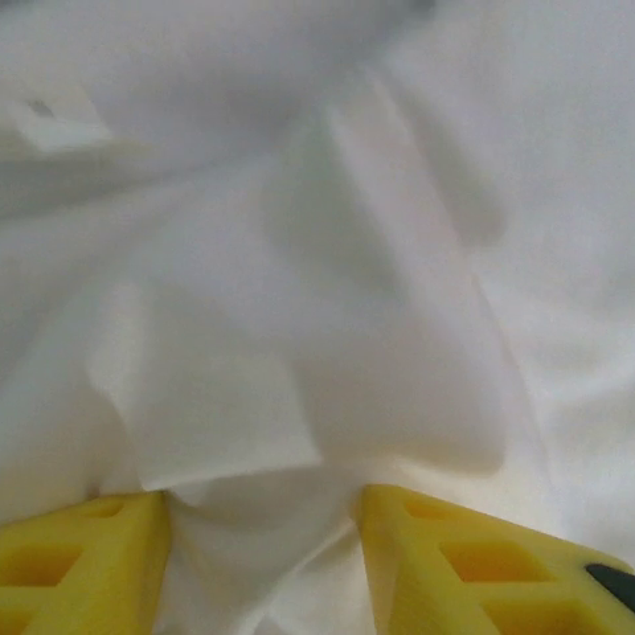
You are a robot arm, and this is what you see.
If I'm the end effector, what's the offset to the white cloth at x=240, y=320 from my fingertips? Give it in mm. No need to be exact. left: 4 mm, up: 34 mm, forward: 9 mm
